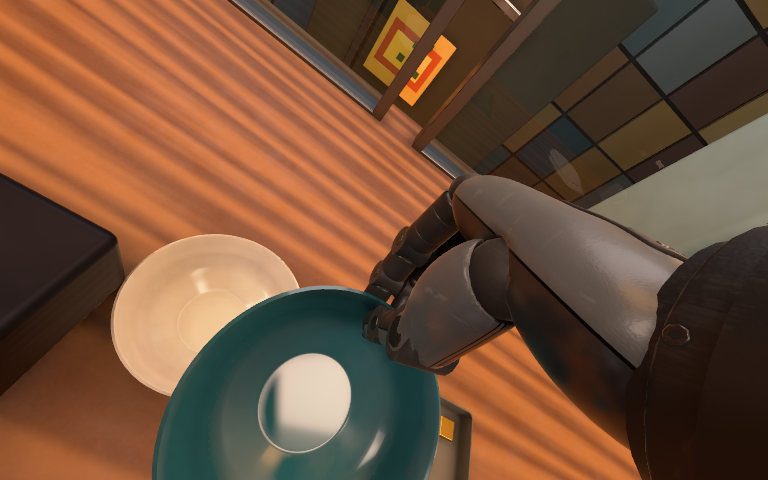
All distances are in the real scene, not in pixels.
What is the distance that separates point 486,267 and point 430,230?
65 millimetres

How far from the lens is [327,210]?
52.4 cm

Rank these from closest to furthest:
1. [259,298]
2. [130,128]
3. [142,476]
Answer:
[142,476] < [259,298] < [130,128]

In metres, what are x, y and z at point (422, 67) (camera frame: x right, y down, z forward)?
(0.221, -0.989, 1.717)

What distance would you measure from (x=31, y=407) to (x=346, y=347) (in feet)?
0.929

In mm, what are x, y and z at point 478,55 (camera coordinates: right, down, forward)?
(513, -1002, 1628)

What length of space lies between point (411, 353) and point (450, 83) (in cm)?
195.1

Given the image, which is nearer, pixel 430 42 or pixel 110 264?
pixel 110 264

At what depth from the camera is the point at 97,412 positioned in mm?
268

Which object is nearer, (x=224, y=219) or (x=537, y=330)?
(x=537, y=330)

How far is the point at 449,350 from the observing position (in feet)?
0.322

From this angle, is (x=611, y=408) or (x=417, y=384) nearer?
(x=611, y=408)

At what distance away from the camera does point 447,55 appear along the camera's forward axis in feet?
5.400

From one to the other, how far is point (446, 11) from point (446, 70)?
4.272ft

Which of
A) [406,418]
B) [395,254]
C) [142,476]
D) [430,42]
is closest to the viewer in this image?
[395,254]

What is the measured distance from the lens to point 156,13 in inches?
20.68

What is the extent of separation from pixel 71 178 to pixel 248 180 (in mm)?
193

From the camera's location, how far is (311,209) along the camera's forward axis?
50.6 cm

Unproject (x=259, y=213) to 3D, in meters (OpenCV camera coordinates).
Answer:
(-0.187, -0.040, 0.449)

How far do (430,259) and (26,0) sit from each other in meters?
0.662

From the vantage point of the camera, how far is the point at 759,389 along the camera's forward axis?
33 millimetres

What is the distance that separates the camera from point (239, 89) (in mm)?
546

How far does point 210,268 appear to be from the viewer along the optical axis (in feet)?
1.174
